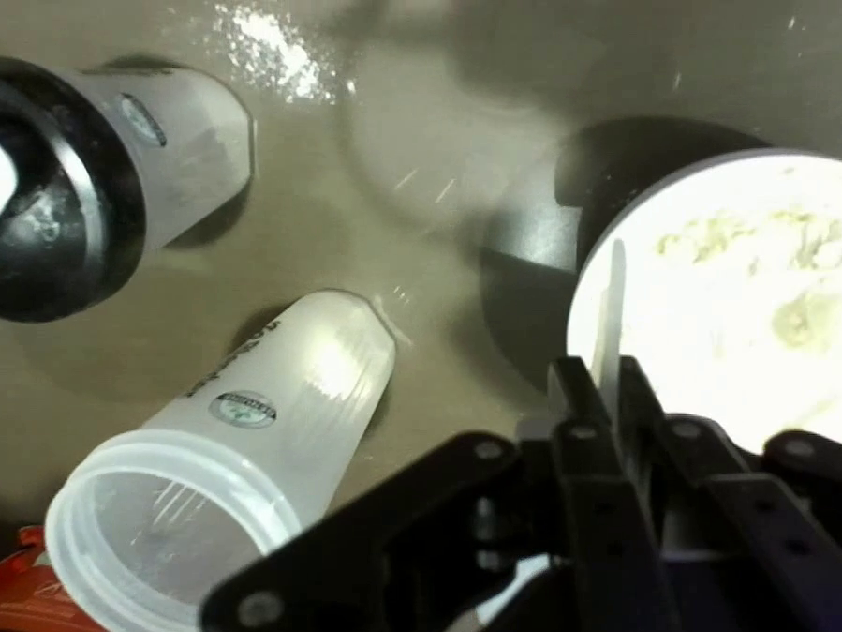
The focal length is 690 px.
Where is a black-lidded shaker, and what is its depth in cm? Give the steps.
Position in the image: (64, 192)
Edge pixels: (63, 71), (63, 317)
Size in pixels = 317 - 71 = 246 px
True size ≈ 8.8 cm
Distance = focal length · true size / size in pixels = 690 · 8.8 / 246 = 24.7 cm
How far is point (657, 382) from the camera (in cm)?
32.9
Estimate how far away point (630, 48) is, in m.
0.319
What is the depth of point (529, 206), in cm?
35.8
